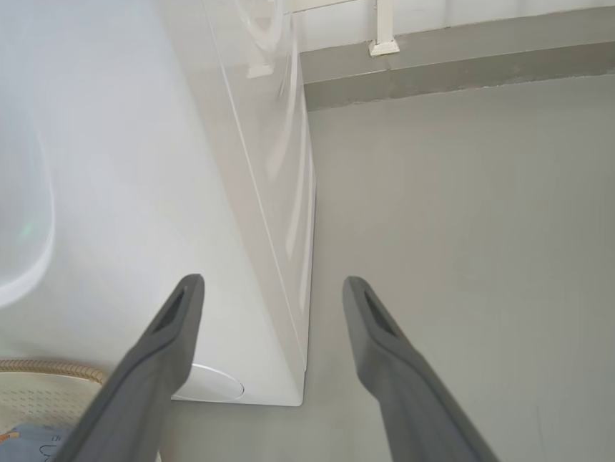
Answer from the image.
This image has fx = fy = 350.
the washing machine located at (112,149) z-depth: 0.146m.
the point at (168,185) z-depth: 0.160m.
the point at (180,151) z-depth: 0.147m.
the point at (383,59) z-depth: 0.846m.
